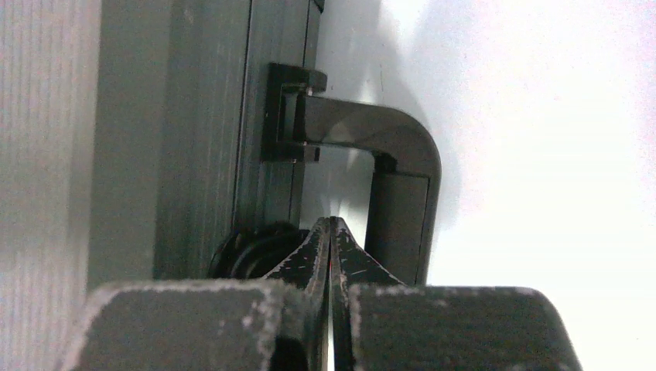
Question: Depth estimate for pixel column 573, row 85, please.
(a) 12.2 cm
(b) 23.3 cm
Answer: (a) 12.2 cm

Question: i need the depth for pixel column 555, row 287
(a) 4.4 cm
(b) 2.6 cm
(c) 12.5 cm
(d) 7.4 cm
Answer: (c) 12.5 cm

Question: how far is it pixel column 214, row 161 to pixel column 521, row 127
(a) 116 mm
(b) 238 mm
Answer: (a) 116 mm

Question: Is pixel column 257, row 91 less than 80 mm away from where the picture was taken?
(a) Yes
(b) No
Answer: (b) No

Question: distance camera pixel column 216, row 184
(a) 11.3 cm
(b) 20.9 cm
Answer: (a) 11.3 cm

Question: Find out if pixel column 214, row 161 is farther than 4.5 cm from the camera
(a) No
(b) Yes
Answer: (b) Yes

